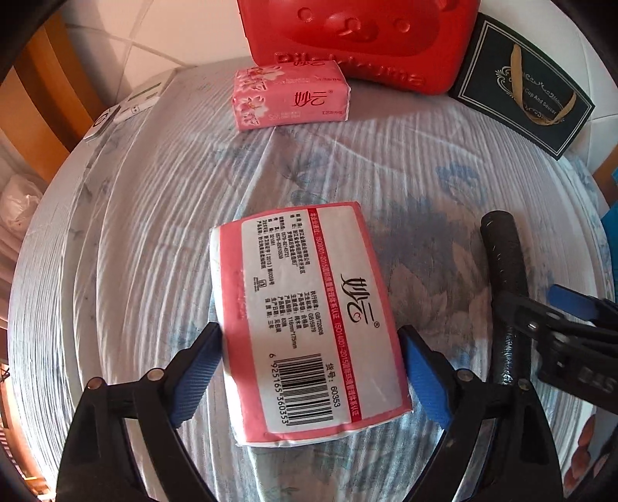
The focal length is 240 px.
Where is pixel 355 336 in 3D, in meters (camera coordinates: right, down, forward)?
(0.021, 0.032, 0.098)

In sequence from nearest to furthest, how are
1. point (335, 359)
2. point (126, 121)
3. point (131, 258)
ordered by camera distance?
point (335, 359) < point (131, 258) < point (126, 121)

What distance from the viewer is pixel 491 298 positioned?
5.88 inches

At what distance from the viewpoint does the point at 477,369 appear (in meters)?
0.130

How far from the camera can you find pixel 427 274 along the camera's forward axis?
160 millimetres

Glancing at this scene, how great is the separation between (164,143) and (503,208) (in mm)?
392

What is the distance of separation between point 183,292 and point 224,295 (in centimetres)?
7.5

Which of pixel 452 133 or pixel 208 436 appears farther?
pixel 452 133

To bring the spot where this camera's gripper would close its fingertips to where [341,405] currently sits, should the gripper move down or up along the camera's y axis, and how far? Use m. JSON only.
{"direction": "down", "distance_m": 0.026}

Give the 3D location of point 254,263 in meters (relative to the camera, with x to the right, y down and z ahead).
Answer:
(-0.025, 0.001, 0.111)

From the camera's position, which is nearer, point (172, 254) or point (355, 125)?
point (172, 254)

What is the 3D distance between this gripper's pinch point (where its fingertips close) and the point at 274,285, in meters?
0.037

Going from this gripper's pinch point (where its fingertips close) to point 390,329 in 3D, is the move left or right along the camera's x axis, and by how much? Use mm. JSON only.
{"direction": "right", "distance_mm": 37}

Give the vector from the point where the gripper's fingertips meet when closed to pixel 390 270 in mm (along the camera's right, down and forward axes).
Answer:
(59, -28, 31)

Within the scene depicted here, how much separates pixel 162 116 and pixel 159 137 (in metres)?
0.055

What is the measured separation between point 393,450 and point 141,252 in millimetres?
249

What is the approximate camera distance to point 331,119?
8.42 inches

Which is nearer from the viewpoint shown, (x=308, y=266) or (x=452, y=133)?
(x=308, y=266)

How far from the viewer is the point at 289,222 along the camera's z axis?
0.119m

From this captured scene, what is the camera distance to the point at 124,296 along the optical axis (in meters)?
0.156

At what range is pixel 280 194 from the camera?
0.186 meters

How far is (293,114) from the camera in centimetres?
20.4

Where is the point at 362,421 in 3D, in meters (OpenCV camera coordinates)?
(0.023, 0.068, 0.083)

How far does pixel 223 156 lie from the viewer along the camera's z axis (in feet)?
0.678

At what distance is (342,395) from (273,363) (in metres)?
0.032

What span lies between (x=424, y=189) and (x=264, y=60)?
0.882ft

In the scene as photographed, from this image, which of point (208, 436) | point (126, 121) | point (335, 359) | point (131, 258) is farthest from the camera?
point (126, 121)
